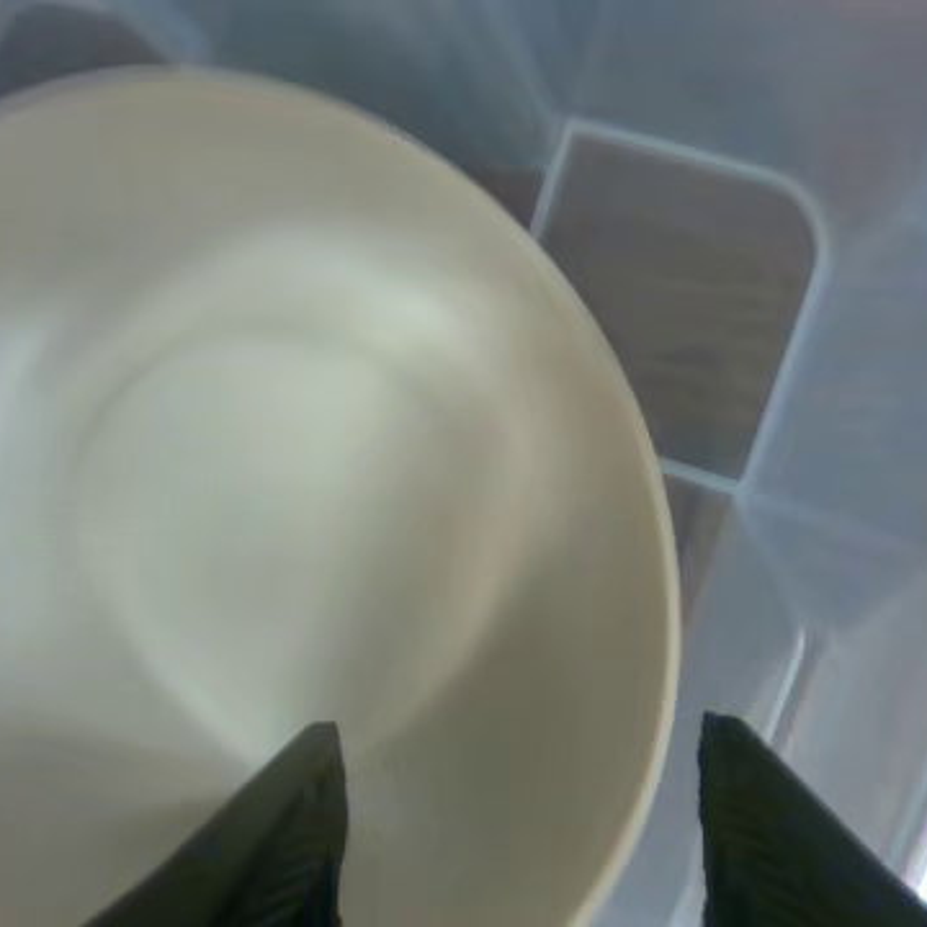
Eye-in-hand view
How far up or down in the gripper frame must the TCP shift to be aligned with the container located at <889, 209> in m? Digits only. Count down as positive.
-0.044
How far does the TCP still need to travel forward to reach the level of the white bowl located at <196, 487> in m? Digits only.
0.126
Give the lateral move that would center the gripper on the container located at <889, 209>. In m, please. Digits only. Use signs: + is left.
-0.091
Give me the depth of the container located at <889, 209>. In m, please. Digits only.
0.196
Lateral offset, tool tip to the white bowl located at <196, 487> in m? Digits only. Use signs: + is left.
0.082
